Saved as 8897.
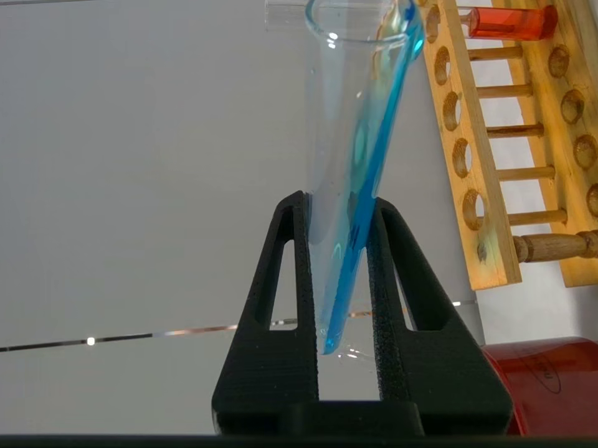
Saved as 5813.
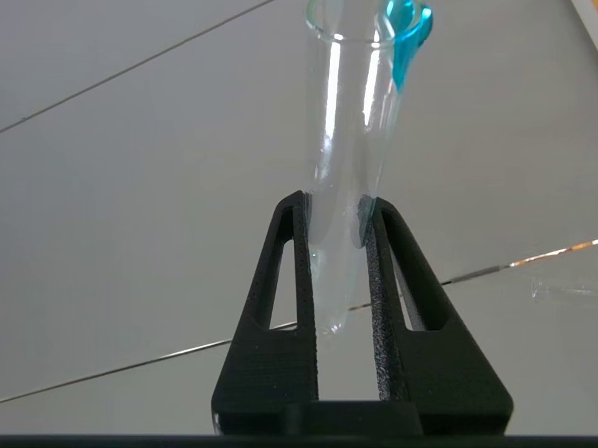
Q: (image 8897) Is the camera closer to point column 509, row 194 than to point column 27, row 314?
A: yes
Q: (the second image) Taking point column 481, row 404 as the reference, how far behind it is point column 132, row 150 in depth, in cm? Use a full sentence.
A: Along the optical axis, point column 132, row 150 is offset behind point column 481, row 404 by 45.1 cm.
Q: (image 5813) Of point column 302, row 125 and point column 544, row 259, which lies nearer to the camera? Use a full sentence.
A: Between point column 302, row 125 and point column 544, row 259, the one that comes first in depth is point column 544, row 259.
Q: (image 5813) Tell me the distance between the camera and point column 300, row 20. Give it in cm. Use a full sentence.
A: The picture puts point column 300, row 20 at a depth of 47.5 cm.
